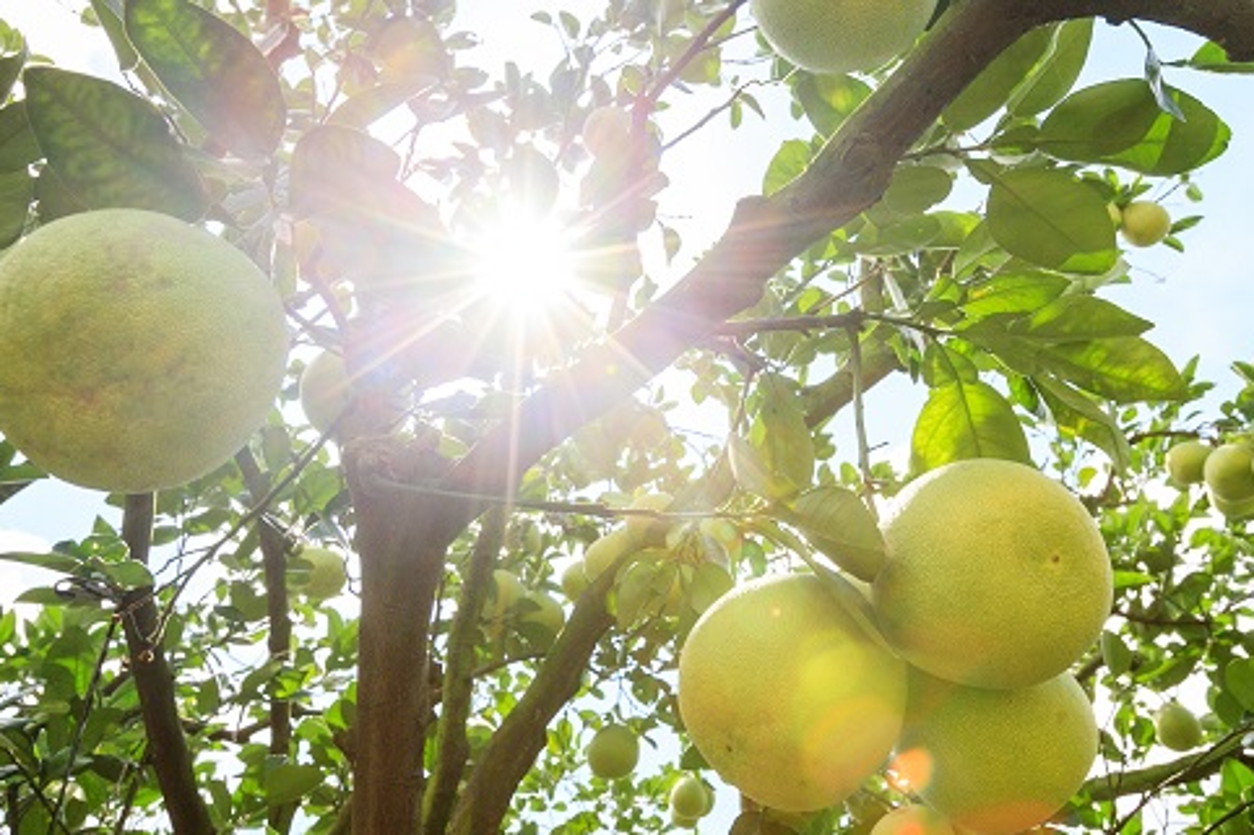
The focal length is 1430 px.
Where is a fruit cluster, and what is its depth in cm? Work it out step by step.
Pixel: (919, 680)
Edges: (758, 799), (1101, 539)
Size in the image = sqrt((1101 - 758)**2 + (799 - 539)**2) = 430 px
True size ~ 24.7 cm
Depth = focal length * true size / size in the image = 1430 * 24.7 / 430 = 82.1 cm
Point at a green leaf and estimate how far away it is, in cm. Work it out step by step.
Pixel: (1133, 131)
Edges: (1044, 123), (1226, 136)
Size in the image = sqrt((1226 - 1044)**2 + (136 - 123)**2) = 182 px
True size ~ 11.2 cm
Depth = focal length * true size / size in the image = 1430 * 11.2 / 182 = 88.0 cm
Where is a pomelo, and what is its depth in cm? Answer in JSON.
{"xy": [126, 349], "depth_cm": 70.8}
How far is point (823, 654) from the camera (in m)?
0.805
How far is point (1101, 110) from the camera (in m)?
0.863
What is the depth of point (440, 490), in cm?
93.9
